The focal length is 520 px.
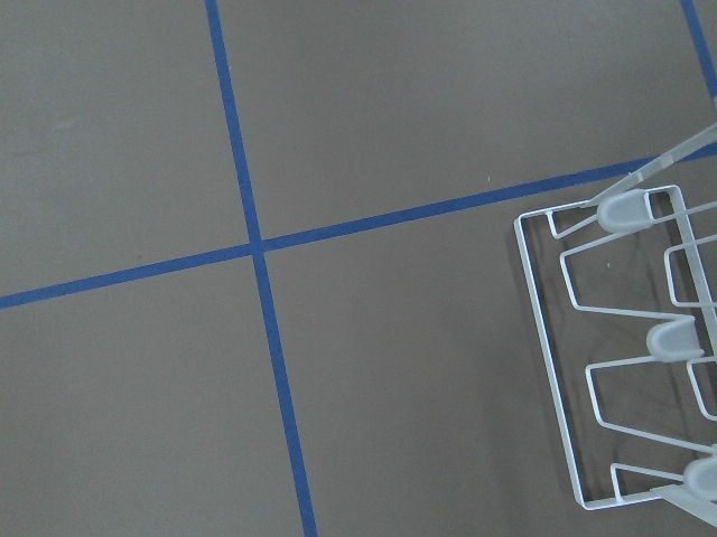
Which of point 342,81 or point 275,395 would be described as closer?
point 275,395

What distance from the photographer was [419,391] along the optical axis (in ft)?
1.36

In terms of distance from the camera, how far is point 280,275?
0.43m

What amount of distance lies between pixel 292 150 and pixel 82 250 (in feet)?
0.65

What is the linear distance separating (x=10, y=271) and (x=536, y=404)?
1.471 feet

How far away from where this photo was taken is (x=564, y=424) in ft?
1.32

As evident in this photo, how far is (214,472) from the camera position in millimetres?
413

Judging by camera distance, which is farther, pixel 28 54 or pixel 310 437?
pixel 28 54

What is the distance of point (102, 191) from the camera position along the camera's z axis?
0.45m

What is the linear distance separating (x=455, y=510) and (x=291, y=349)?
0.585 feet

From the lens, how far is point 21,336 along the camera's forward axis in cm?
43.3

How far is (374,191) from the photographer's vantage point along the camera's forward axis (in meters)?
0.44

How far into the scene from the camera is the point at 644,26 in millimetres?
444

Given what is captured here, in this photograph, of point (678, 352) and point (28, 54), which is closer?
point (678, 352)

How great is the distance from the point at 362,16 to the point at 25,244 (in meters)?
0.35

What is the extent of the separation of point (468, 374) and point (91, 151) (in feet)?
1.22

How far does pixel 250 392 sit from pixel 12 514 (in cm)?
21.5

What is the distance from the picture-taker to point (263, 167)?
0.44 meters

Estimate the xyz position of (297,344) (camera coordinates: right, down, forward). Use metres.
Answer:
(-0.050, 0.060, 0.422)

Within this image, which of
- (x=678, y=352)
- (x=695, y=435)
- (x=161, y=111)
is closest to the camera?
(x=678, y=352)

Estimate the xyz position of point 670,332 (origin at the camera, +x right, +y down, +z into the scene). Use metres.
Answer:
(0.155, 0.031, 0.258)

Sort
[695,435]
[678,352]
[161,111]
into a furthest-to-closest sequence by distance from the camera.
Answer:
1. [161,111]
2. [695,435]
3. [678,352]

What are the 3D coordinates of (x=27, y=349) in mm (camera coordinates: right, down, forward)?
(-275, 66, 431)
